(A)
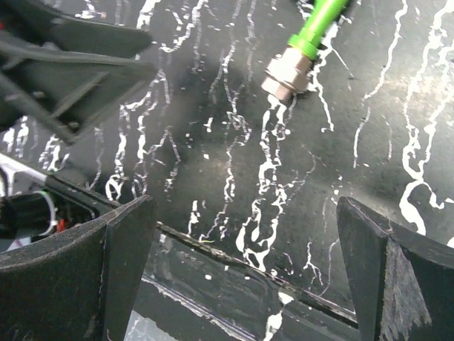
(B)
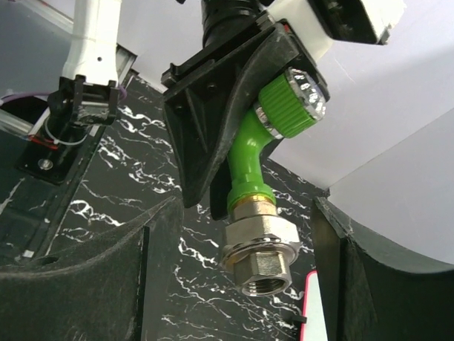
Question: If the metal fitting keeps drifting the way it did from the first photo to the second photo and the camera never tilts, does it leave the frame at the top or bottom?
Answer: bottom

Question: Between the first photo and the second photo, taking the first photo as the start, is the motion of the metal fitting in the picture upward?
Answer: no

